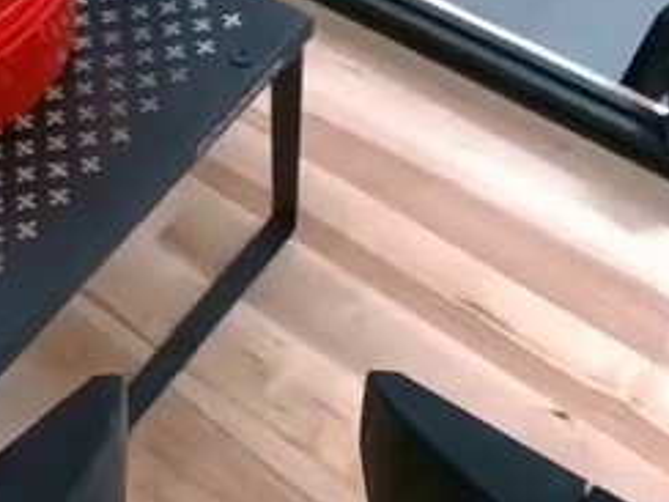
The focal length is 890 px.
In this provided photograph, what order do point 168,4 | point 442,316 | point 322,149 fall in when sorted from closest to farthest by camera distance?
point 168,4
point 442,316
point 322,149

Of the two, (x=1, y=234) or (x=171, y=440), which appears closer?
(x=1, y=234)

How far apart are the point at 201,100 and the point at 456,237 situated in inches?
7.65

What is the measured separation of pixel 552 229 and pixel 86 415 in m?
0.410

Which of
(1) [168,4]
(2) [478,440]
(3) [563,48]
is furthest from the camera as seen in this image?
(3) [563,48]

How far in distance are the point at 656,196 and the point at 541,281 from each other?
0.259 feet

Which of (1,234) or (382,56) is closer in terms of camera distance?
(1,234)

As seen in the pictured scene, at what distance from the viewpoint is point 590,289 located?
46.1cm

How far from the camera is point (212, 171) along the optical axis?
485 millimetres

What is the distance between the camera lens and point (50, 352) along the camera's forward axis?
16.79 inches

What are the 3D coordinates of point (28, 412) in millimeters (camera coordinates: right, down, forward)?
(-147, 78, 411)

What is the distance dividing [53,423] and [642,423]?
0.386 meters

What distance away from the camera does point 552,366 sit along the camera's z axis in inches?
17.35

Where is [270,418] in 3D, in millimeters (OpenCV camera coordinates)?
(-31, 78, 418)

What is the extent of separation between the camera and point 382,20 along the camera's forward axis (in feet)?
1.725

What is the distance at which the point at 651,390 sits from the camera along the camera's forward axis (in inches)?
17.27

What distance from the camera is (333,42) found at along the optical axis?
1.728 feet

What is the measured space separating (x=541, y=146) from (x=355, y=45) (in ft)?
0.388

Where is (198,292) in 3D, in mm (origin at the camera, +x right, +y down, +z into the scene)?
(-69, 21, 448)

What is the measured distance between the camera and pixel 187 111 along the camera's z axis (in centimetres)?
31.2

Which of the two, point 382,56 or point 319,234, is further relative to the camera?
point 382,56

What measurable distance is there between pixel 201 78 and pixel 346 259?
0.540 feet

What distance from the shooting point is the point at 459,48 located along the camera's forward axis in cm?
51.3
